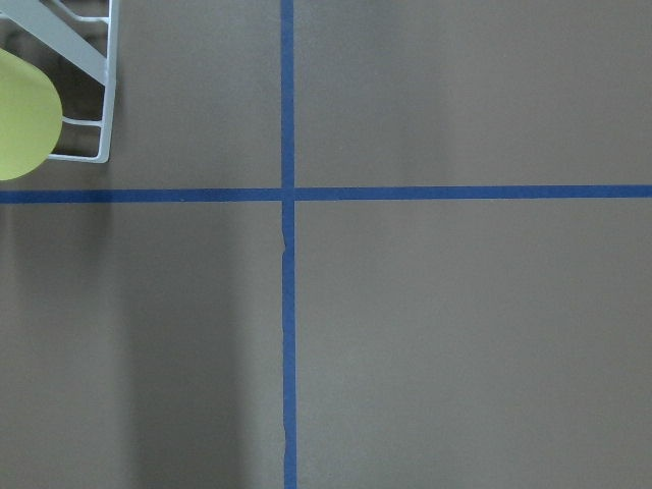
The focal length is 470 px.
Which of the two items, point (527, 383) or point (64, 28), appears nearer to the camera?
point (64, 28)

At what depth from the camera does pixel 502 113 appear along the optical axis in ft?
1.208

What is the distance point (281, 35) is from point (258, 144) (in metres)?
0.086

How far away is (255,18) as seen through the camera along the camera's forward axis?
1.192 ft

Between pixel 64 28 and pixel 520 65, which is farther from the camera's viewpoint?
pixel 520 65

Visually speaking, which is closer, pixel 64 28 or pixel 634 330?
pixel 64 28

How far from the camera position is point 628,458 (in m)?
0.373

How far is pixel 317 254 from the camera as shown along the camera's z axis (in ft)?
1.195

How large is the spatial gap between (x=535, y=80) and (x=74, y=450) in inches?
17.98

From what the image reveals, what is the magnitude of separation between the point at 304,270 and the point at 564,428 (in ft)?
0.790

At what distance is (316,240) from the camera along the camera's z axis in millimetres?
364

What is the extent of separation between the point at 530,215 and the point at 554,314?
0.263 feet

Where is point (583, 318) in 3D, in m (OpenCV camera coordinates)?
(0.202, 0.060, 0.371)

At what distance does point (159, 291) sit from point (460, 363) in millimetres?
240

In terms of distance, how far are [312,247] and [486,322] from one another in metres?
0.148

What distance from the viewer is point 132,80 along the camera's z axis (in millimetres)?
360

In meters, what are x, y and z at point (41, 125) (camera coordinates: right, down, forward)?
(-0.162, -0.066, 0.266)

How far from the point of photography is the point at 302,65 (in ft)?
1.196

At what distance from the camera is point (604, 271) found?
14.62 inches

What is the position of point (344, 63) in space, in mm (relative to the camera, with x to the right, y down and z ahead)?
(14, -139, 366)

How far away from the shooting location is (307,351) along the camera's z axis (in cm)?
36.4
